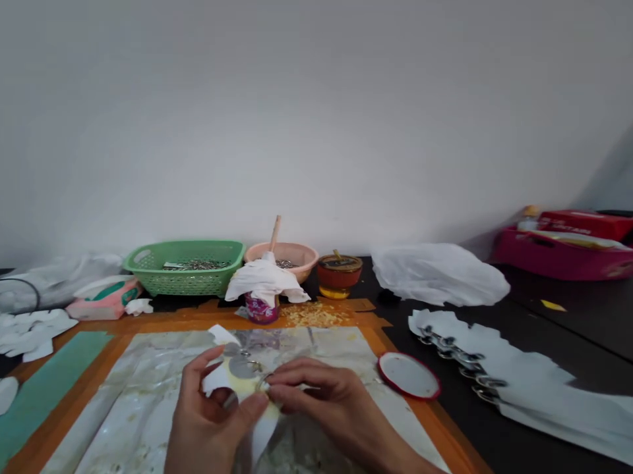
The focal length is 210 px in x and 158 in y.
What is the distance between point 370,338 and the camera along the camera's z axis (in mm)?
408

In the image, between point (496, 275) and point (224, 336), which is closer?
point (224, 336)

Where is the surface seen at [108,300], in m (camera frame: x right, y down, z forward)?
(-0.414, 0.177, 0.322)

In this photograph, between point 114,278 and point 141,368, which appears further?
point 114,278

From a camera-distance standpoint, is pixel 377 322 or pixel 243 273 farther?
pixel 377 322

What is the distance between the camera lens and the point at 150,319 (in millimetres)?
350

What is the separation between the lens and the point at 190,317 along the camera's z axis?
37.5cm

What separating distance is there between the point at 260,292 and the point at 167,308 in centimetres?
26.1

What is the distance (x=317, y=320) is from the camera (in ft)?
1.397

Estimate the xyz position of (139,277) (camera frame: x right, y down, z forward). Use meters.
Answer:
(-0.388, 0.124, 0.376)

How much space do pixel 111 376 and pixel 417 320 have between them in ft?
1.757

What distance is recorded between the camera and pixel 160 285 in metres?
0.392

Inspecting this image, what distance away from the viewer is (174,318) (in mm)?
363

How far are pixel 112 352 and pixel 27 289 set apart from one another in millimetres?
289

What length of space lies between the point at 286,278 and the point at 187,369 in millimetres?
203

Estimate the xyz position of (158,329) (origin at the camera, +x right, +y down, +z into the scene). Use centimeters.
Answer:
(-29.4, 23.9, 33.1)

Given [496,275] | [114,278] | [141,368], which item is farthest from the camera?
[496,275]

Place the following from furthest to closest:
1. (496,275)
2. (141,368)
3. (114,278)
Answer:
(496,275) → (114,278) → (141,368)

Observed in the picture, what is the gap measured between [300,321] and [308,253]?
22.7 cm

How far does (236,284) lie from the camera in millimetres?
341

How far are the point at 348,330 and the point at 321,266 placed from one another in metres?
0.158

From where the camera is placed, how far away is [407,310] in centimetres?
49.7

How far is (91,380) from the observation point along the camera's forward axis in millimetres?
227
